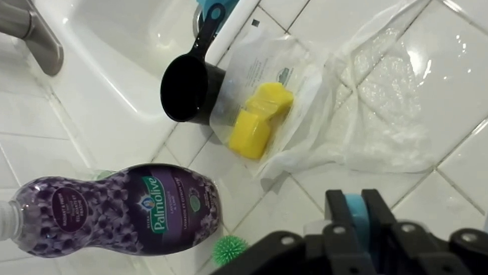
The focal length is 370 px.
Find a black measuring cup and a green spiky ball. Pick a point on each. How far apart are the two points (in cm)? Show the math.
Black measuring cup: pixel (192, 78), depth ≈ 43.2 cm
Green spiky ball: pixel (230, 246), depth ≈ 41.8 cm
Offset across the image ≈ 20.0 cm
Depth offset = 43.2 − 41.8 = 1.4 cm
Total distance = √(offset across the image² + depth offset²) = √(20.0² + 1.4²) = 20.0 cm
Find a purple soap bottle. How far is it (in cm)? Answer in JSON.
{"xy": [143, 213], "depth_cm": 36.3}
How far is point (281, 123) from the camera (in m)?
0.41
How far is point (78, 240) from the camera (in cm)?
30.7
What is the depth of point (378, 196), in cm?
15.8
